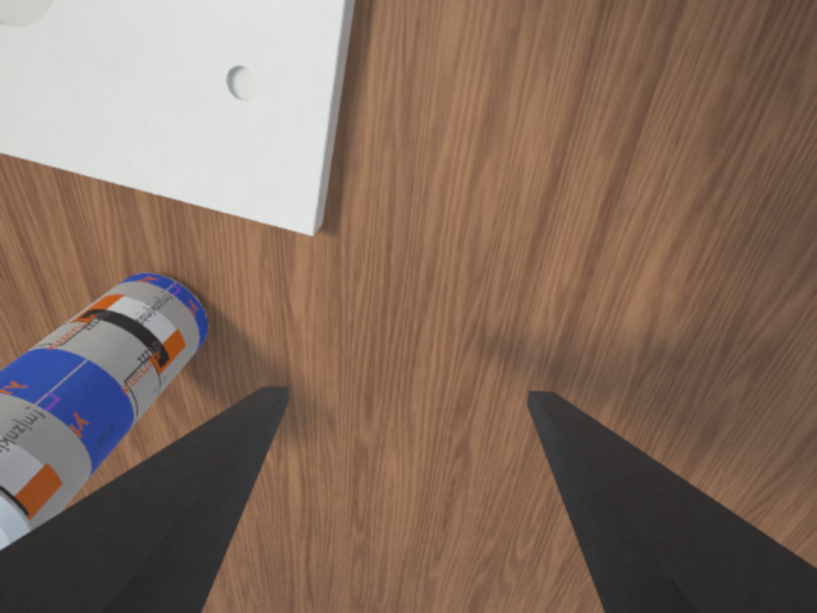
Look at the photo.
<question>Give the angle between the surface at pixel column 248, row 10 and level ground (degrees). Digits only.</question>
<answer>0</answer>
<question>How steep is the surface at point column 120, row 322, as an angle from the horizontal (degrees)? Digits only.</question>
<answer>90</answer>
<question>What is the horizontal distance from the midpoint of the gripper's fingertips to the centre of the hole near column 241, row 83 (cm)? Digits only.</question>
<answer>10</answer>
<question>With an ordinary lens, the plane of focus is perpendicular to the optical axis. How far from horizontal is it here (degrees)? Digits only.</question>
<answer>32</answer>
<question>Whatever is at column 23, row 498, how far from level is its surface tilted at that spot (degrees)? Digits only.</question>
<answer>90</answer>
